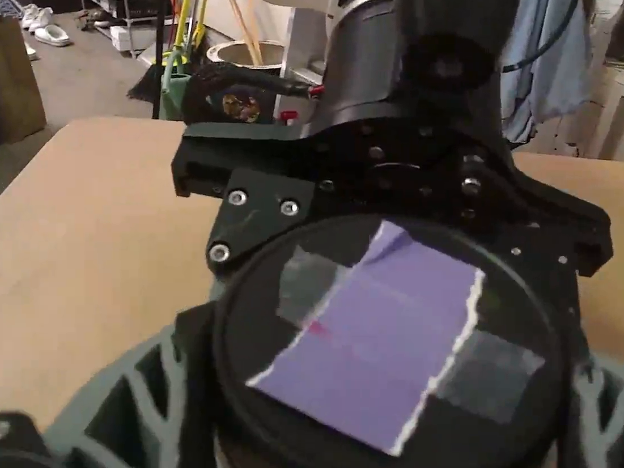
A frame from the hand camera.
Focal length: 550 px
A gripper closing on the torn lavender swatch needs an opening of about 2.8 cm.
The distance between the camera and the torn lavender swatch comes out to 10.0 cm.
